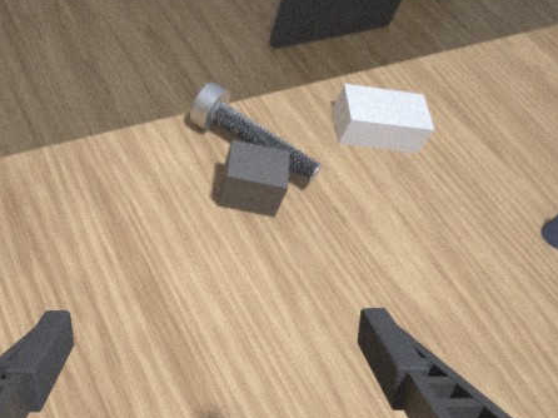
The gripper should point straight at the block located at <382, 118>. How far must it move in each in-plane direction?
right: 12.1cm / up: 3.5cm
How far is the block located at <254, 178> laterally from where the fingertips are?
right: 2.4cm
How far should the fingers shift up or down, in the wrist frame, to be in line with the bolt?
up: 4.1cm
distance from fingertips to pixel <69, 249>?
17.4cm
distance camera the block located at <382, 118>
35.9cm
